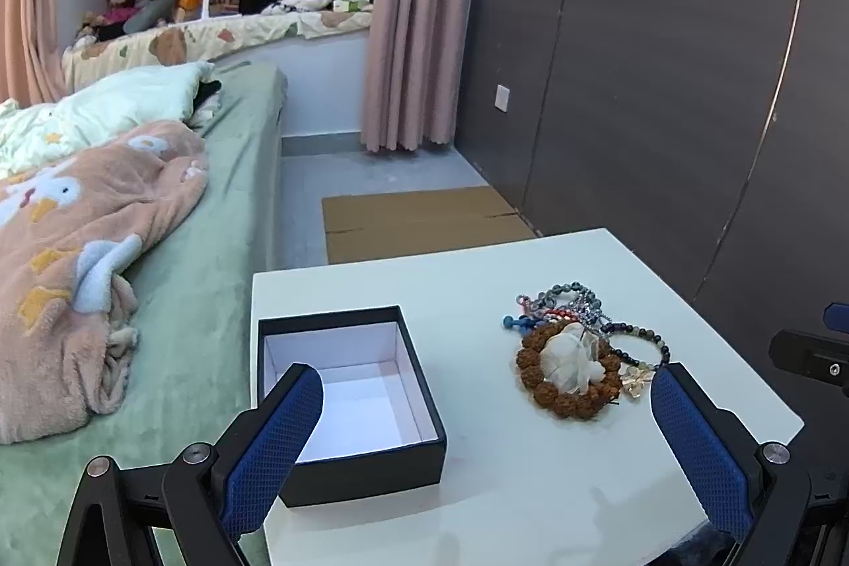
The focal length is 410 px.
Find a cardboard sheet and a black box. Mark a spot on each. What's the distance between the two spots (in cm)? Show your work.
Cardboard sheet: at (442, 220), depth ≈ 136.9 cm
Black box: at (380, 438), depth ≈ 25.3 cm
Offset across the image ≈ 23.7 cm
Depth offset = 136.9 − 25.3 = 111.6 cm
Straight-line distance = √(offset across the image² + depth offset²) = √(23.7² + 111.6²) = 114.1 cm
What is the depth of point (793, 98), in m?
0.521
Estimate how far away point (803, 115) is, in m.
0.509
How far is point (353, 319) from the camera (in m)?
0.275
